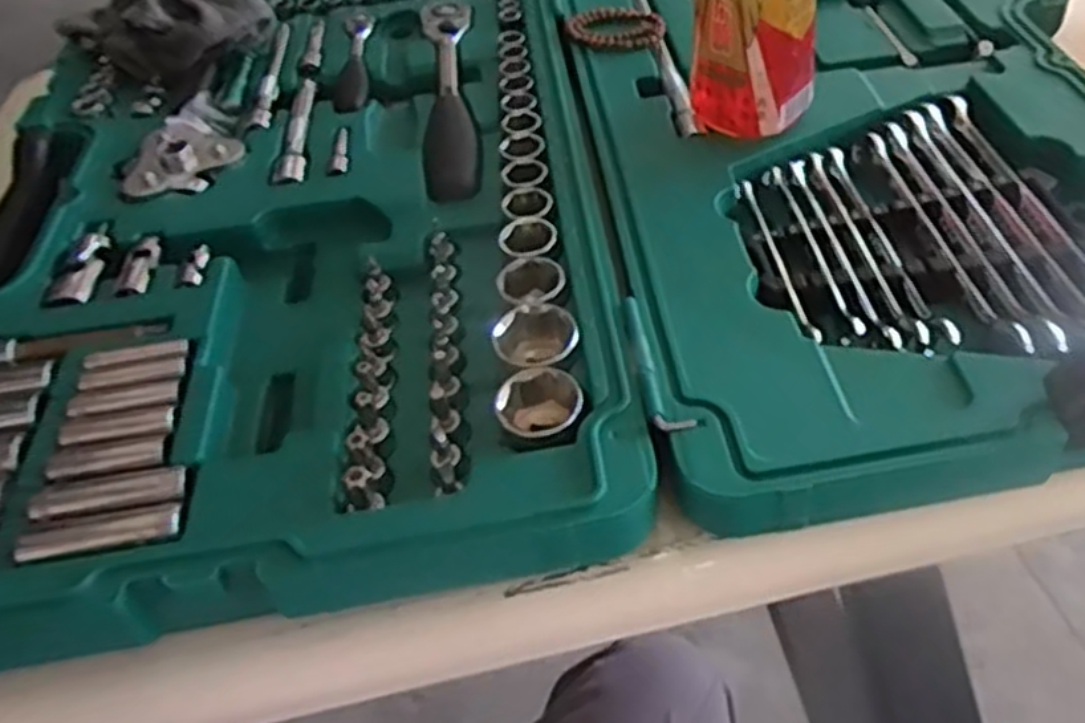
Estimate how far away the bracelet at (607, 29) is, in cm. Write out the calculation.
Edges: (563, 29), (665, 29)
Physical span ≈ 7.6 cm
Span in the image = 665 − 563 = 102 px
Focal length ≈ 910 px
Distance = focal length × physical span / span in the image = 910 × 7.6 / 102 = 67.8 cm
